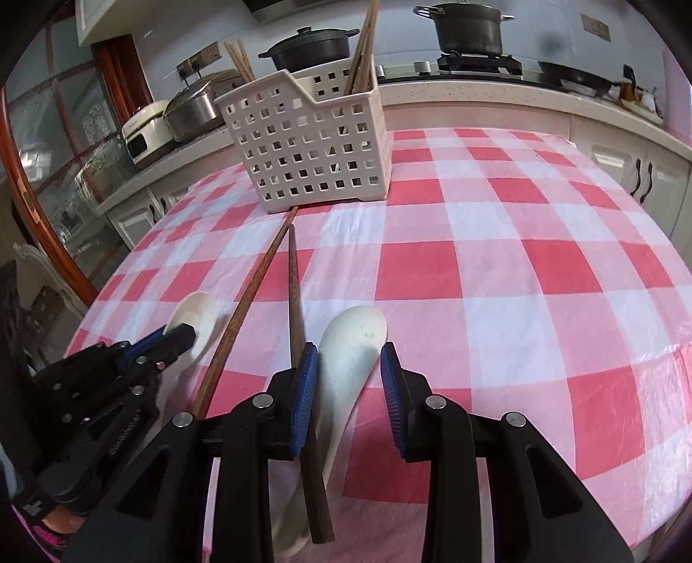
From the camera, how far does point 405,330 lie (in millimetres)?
148

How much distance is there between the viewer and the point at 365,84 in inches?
8.06

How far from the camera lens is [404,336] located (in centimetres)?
14.5

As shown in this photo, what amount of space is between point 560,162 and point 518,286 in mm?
284

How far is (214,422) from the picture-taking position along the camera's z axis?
0.07 m

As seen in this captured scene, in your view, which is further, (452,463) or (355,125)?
(355,125)

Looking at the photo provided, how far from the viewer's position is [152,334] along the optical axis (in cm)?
14.4

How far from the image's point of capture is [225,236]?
28.5 cm

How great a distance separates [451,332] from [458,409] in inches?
2.86

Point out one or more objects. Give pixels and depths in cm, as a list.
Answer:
- chopstick [299,321]: 16.8 cm
- caddy [303,147]: 22.3 cm

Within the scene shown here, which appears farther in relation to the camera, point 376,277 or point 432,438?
point 376,277

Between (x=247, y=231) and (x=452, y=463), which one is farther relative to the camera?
(x=247, y=231)

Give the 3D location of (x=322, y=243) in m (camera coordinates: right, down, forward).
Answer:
(-0.021, -0.037, 0.224)

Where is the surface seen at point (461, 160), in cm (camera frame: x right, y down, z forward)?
(14.6, -16.1, 29.3)

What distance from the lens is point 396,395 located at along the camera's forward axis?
8.4cm

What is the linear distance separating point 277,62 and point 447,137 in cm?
54.7

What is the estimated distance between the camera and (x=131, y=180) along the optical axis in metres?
0.66

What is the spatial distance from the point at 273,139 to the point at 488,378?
0.26m
